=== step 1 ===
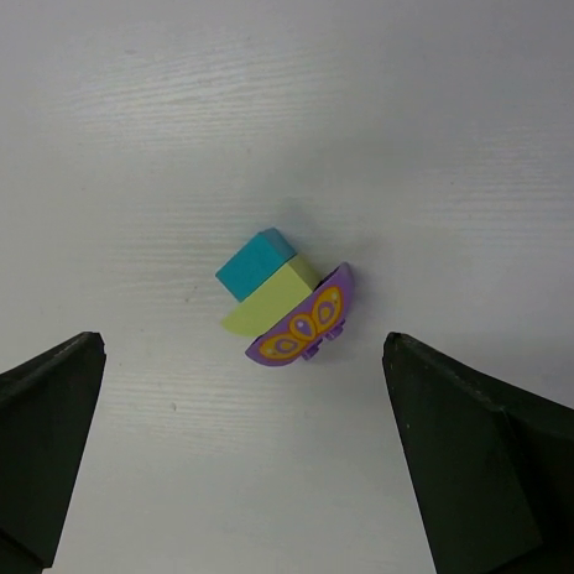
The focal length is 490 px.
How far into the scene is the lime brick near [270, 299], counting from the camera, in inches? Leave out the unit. 9.2
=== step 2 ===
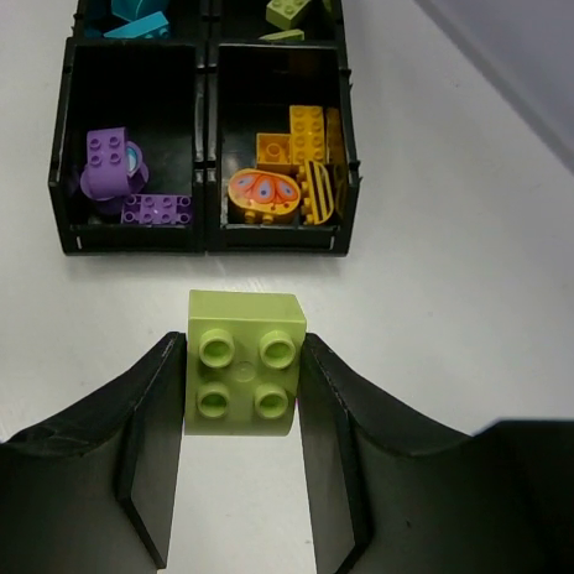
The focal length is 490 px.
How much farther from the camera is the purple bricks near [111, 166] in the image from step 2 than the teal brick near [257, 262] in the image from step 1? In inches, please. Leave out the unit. 6.7
